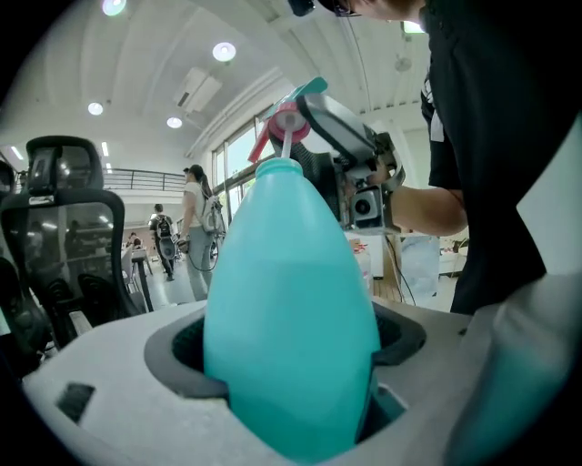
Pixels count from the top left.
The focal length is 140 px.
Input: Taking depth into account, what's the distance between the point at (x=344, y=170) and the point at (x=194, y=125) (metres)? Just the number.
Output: 6.13
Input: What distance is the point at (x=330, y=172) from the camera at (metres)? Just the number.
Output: 0.16
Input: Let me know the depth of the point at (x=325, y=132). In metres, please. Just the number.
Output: 0.09
